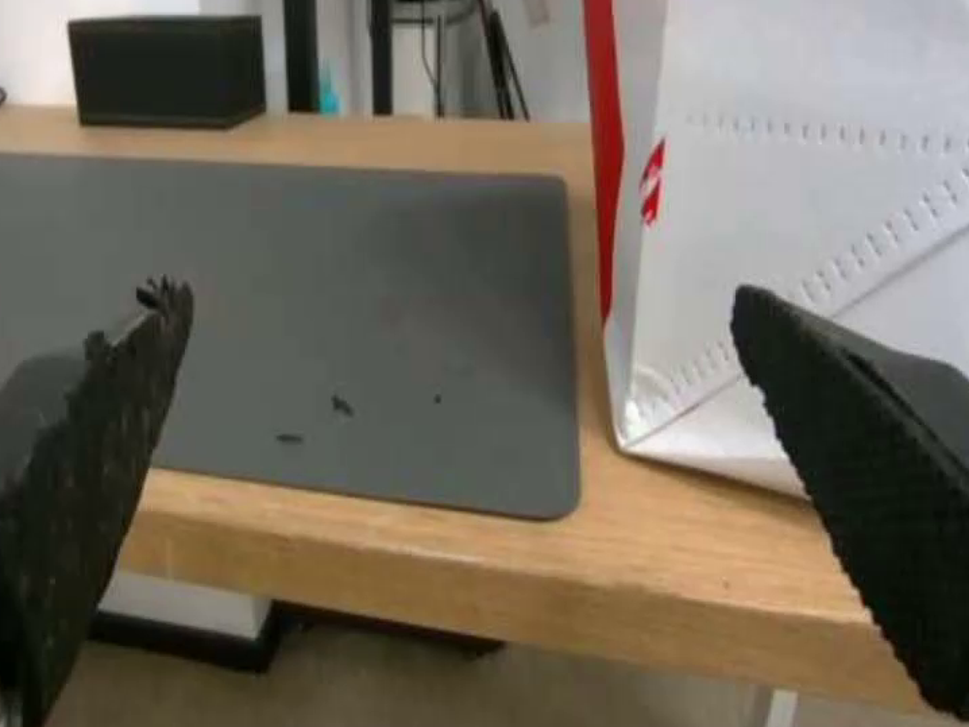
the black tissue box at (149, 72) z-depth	78.5 cm.
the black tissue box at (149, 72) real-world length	22.7 cm.
